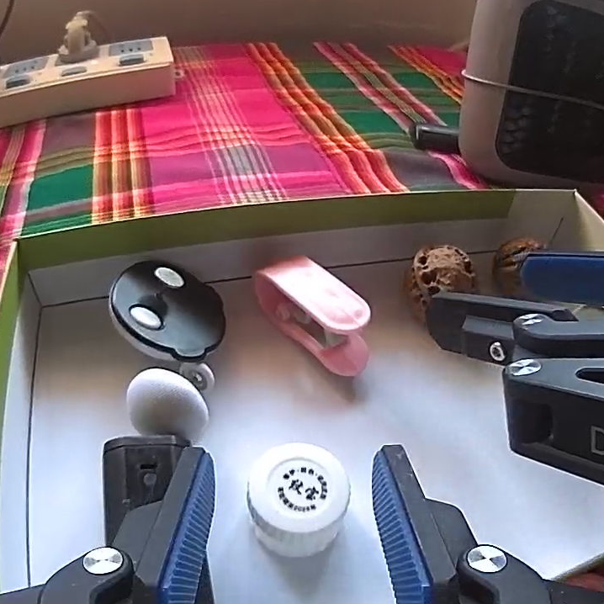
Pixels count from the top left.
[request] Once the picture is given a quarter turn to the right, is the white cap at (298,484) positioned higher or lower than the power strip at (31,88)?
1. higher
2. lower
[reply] 2. lower
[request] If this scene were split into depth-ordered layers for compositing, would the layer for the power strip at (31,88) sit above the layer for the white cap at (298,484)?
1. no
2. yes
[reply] 1. no
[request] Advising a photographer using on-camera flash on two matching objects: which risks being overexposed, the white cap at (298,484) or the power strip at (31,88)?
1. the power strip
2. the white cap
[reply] 2. the white cap
